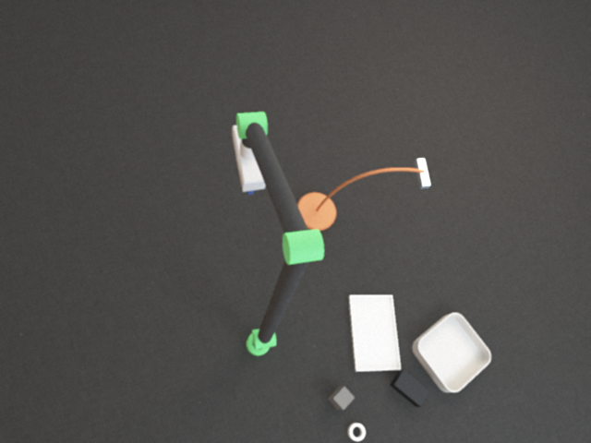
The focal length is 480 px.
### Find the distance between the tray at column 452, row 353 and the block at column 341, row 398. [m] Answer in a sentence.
Between the tray at column 452, row 353 and the block at column 341, row 398, the distance is 0.43 m.

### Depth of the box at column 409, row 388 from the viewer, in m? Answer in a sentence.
The range from the camera to the box at column 409, row 388 is 1.47 m.

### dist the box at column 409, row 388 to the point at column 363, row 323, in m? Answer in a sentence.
In the real scene, the box at column 409, row 388 and the point at column 363, row 323 are separated by 0.24 m, point to point.

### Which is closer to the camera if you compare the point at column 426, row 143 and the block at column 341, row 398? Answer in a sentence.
Of the point at column 426, row 143 and the block at column 341, row 398, the lower depth value goes to the block at column 341, row 398.

